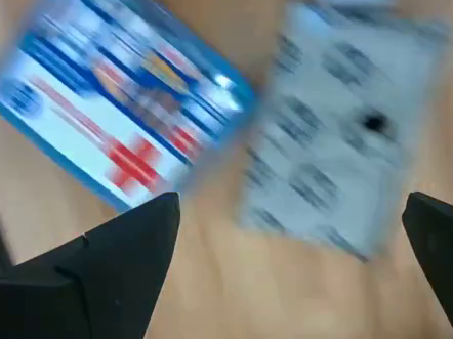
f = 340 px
If this photo were rotated a full 360 degrees, would the pouch at (118, 103) end up to the left or right of the blister pack at (341, 124)?
Answer: left
With columns numbered from the left edge, is the column shift that would bring the pouch at (118, 103) to the centre positive or negative?
Answer: positive
